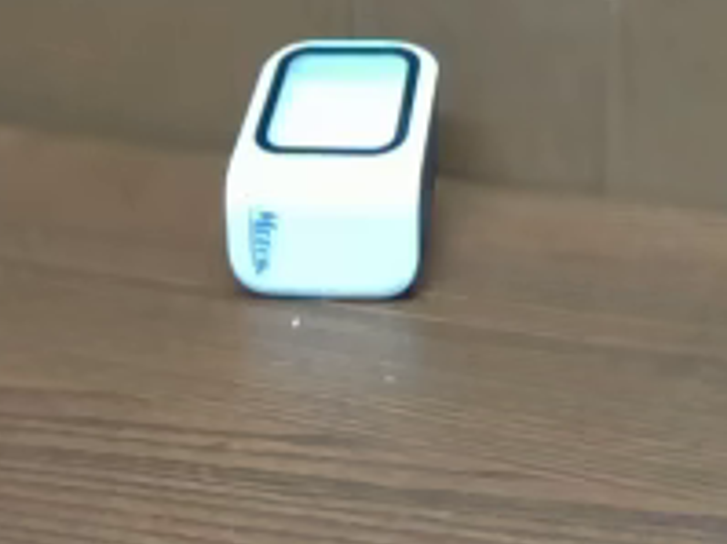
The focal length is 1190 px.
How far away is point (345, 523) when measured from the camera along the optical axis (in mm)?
408

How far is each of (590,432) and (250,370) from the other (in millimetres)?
145

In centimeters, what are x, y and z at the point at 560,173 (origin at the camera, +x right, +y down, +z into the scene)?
(11.1, -5.5, 65.2)

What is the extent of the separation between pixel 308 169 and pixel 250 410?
0.394 feet

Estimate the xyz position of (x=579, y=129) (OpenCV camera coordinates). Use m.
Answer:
(0.118, -0.077, 0.635)

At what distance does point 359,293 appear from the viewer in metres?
0.547

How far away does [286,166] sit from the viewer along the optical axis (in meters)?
0.540

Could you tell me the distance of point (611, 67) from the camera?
0.612 meters

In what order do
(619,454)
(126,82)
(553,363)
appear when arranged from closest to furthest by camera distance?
1. (619,454)
2. (553,363)
3. (126,82)

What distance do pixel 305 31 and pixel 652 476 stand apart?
36.8cm

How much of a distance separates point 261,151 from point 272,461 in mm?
167

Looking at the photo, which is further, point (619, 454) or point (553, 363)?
point (553, 363)

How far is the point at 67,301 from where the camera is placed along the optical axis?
0.568 meters

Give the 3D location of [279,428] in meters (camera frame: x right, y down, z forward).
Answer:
(-0.031, 0.060, 0.461)

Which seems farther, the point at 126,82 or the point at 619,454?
the point at 126,82

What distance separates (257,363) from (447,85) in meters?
0.228

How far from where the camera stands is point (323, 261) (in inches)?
21.36

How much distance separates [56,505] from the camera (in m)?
0.429

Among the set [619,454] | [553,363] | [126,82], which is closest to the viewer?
[619,454]

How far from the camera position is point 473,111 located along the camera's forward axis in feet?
2.165

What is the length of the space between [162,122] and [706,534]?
484 mm

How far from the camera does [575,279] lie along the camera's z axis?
0.554 metres
